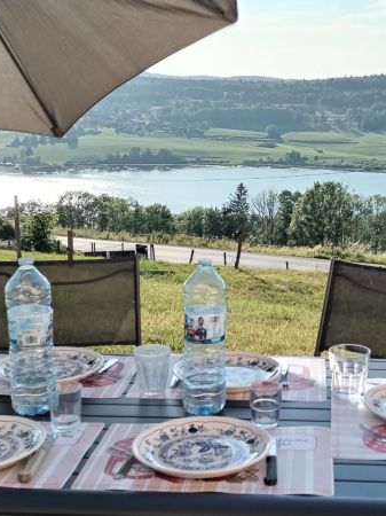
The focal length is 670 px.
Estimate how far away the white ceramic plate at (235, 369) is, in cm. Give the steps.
Edges: (173, 371), (283, 371)
Physical size ≈ 28.8 cm
Size in pixels = 283 - 173 = 110 px
Depth = focal length × physical size / size in pixels = 670 × 28.8 / 110 = 175.4 cm
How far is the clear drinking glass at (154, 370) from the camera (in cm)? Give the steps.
Edges: (152, 343), (152, 396)
Physical size ≈ 12.6 cm
Size in pixels = 396 - 343 = 53 px
Depth = focal length × physical size / size in pixels = 670 × 12.6 / 53 = 159.3 cm
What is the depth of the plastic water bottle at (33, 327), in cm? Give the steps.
Edges: (26, 257), (35, 415)
Physical size ≈ 35.3 cm
Size in pixels = √((35 - 26)² + (415 - 257)²) = 158 px
Depth = focal length × physical size / size in pixels = 670 × 35.3 / 158 = 149.7 cm
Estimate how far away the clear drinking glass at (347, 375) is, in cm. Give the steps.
Edges: (350, 343), (350, 400)
Physical size ≈ 13.3 cm
Size in pixels = 400 - 343 = 57 px
Depth = focal length × physical size / size in pixels = 670 × 13.3 / 57 = 156.3 cm
